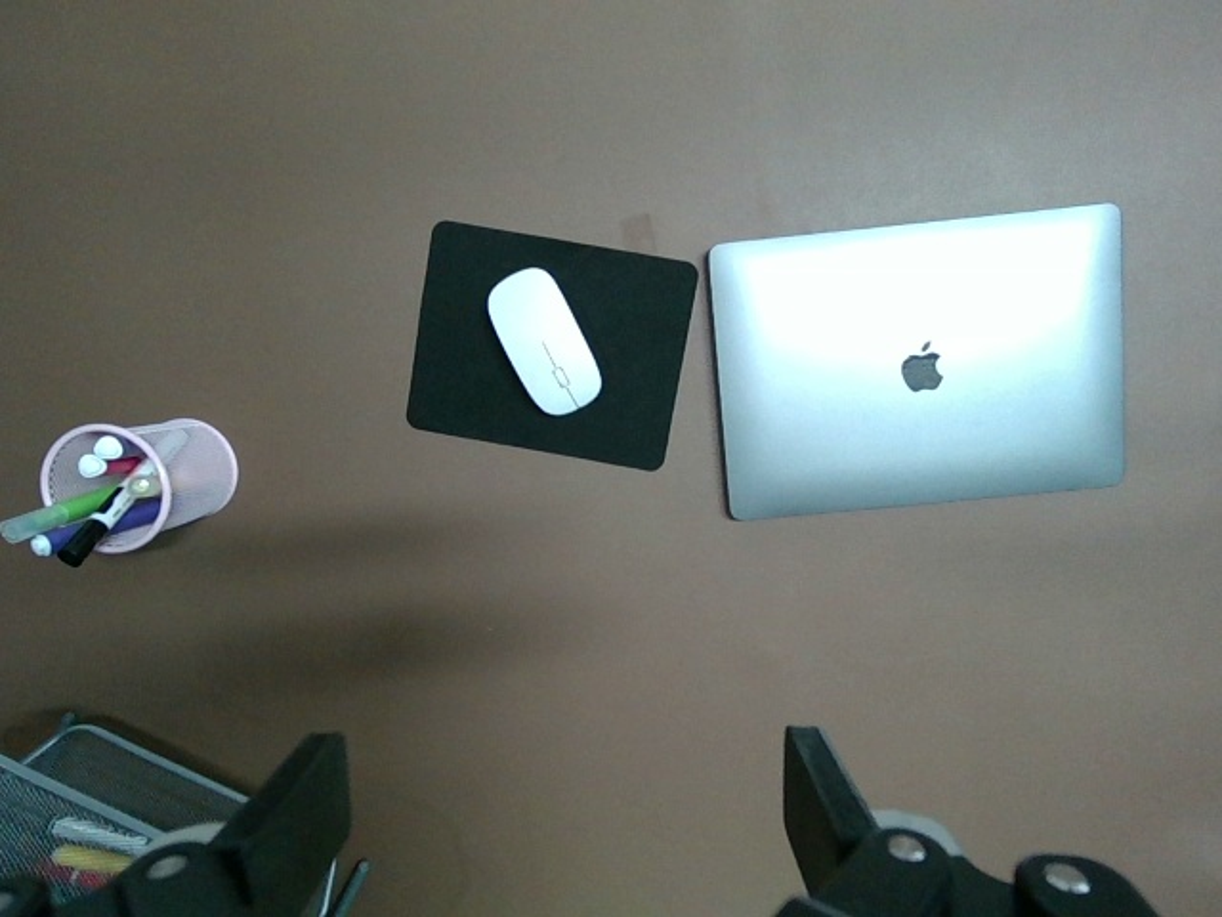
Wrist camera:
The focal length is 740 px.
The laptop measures 0.208m across.
